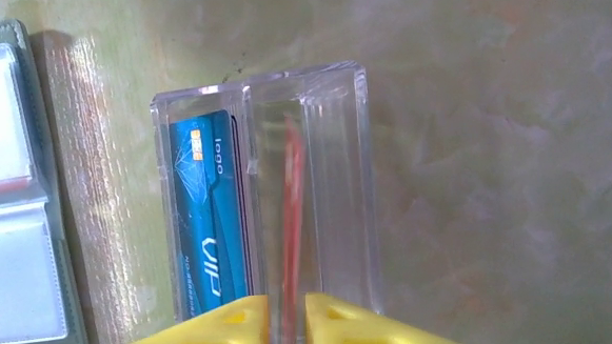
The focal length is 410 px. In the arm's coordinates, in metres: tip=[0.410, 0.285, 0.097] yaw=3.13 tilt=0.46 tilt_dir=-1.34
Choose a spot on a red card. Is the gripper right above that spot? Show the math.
Red card: at (292, 205)
Going straight down, the gripper lands at: (307, 244)
Gap right in the image ≈ -0.006 m
Gap up in the image ≈ 0.016 m
Image right, in the arm's axes = (cos(yaw), sin(yaw)) = (cos(3.13), sin(3.13)) = (-1.000, 0.012)
Image up, in the arm's axes = (-sin(yaw), cos(yaw)) = (-0.012, -1.000)
Move = gap right * image right + gap up * image up = -0.006 * (-1.000, 0.012) + 0.016 * (-0.012, -1.000) = (0.006, -0.016) m
Goal = tip + move = (0.410, 0.285) + (0.006, -0.016) = (0.416, 0.269) m
Length of the move = sqrt(0.006^2 + (-0.016)^2) = 0.017 m
Lined up (within 0.02 m)? 0.017 < 0.02, so yes
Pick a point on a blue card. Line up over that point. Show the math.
Blue card: at (208, 217)
Going straight down, the gripper lands at: (307, 244)
Gap right in the image ≈ -0.033 m
Gap up in the image ≈ 0.016 m
Image right, in the arm's axes = (cos(yaw), sin(yaw)) = (cos(3.13), sin(3.13)) = (-1.000, 0.012)
Image up, in the arm's axes = (-sin(yaw), cos(yaw)) = (-0.012, -1.000)
Move = gap right * image right + gap up * image up = -0.033 * (-1.000, 0.012) + 0.016 * (-0.012, -1.000) = (0.033, -0.016) m
Goal = tip + move = (0.410, 0.285) + (0.033, -0.016) = (0.443, 0.269) m
Length of the move = sqrt(0.033^2 + (-0.016)^2) = 0.037 m
Already lined up (within 0.02 m)? 0.037 >= 0.02, so no
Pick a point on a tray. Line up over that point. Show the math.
Tray: at (362, 196)
Going straight down, the gripper lands at: (307, 244)
Gap right in the image ≈ 0.022 m
Gap up in the image ≈ 0.019 m
Image right, in the arm's axes = (cos(yaw), sin(yaw)) = (cos(3.13), sin(3.13)) = (-1.000, 0.012)
Image up, in the arm's axes = (-sin(yaw), cos(yaw)) = (-0.012, -1.000)
Move = gap right * image right + gap up * image up = 0.022 * (-1.000, 0.012) + 0.019 * (-0.012, -1.000) = (-0.022, -0.019) m
Goal = tip + move = (0.410, 0.285) + (-0.022, -0.019) = (0.388, 0.266) m
Length of the move = sqrt((-0.022)^2 + (-0.019)^2) = 0.029 m
Already lined up (within 0.02 m)? 0.029 >= 0.02, so no
